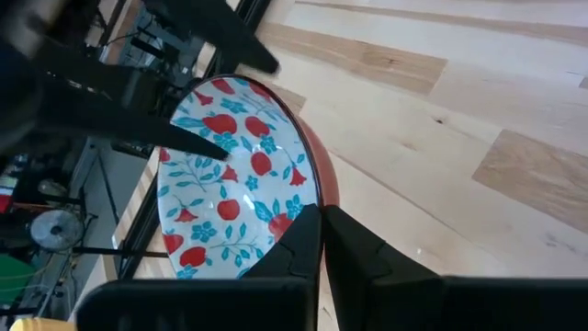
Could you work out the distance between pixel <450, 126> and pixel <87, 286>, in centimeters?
The distance is about 45.0 centimeters.
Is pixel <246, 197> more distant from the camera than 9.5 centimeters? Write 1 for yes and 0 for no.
1
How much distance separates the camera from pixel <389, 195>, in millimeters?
Pixel <389, 195> sits about 286 millimeters away.
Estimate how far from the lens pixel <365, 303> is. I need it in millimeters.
That's 62 millimeters.
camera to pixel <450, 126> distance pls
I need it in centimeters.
It's about 26.3 centimeters away.
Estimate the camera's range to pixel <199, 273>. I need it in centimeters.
It's roughly 16.8 centimeters from the lens.
